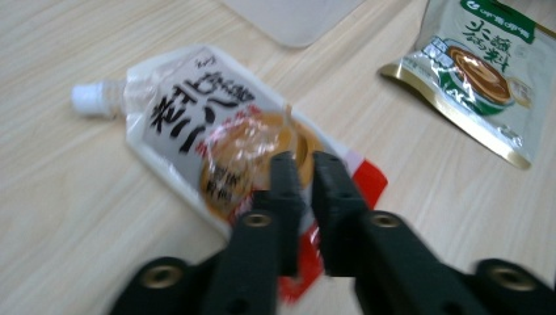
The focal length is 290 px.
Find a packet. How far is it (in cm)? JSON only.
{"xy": [211, 122], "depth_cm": 15.7}
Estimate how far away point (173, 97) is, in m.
0.16
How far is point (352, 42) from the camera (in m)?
0.23
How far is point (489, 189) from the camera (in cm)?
18.7
